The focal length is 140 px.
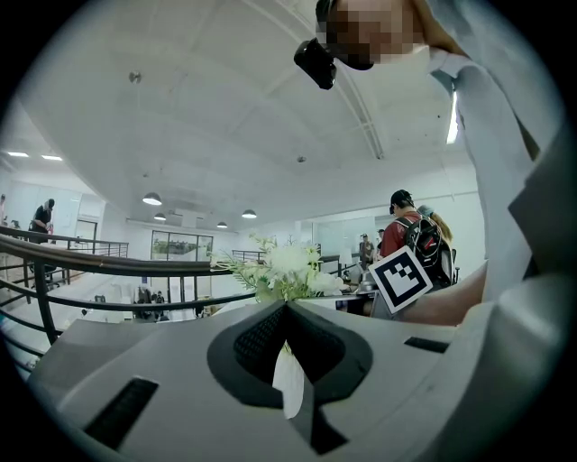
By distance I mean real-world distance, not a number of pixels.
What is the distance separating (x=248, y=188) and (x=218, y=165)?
4.723ft

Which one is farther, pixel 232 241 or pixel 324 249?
pixel 232 241

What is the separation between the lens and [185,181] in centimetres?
393.3

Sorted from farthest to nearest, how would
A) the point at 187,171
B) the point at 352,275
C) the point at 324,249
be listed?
the point at 324,249, the point at 187,171, the point at 352,275

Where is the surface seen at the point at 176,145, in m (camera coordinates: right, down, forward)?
(-2.842, -2.169, 2.501)

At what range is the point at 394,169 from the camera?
8.739 feet

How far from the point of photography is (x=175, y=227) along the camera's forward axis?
501.4 centimetres

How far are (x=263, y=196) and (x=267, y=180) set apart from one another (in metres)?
0.967

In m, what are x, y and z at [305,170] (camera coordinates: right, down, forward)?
(0.506, -1.918, 4.008)

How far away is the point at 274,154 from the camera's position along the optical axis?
331.8 centimetres

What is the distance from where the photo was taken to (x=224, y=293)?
6.462m

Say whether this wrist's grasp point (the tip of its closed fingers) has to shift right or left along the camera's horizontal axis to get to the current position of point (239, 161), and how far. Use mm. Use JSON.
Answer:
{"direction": "left", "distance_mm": 1430}

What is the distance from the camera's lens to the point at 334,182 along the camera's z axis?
3.663m

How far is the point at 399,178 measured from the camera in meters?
2.592

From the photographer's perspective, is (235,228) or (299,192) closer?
(299,192)

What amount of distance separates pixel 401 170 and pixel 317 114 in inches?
91.95

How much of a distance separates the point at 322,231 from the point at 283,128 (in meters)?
3.865

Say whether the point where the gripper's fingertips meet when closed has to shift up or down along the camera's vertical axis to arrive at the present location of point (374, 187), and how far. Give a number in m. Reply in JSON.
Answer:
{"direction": "up", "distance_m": 1.167}

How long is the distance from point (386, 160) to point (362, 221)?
2.198 metres

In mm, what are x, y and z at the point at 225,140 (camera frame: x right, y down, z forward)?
(-1501, -2175, 2713)

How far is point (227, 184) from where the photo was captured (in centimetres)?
450.3

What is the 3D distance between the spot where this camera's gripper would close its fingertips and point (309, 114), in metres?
3.049

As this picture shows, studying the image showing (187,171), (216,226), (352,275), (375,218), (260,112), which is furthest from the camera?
(216,226)

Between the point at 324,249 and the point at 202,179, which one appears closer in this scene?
the point at 202,179

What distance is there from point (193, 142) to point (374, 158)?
4.556 meters

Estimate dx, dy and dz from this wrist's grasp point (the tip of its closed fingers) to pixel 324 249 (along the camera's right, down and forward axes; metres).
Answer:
(1.363, 0.650, 5.065)

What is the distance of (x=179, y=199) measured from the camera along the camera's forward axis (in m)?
4.779
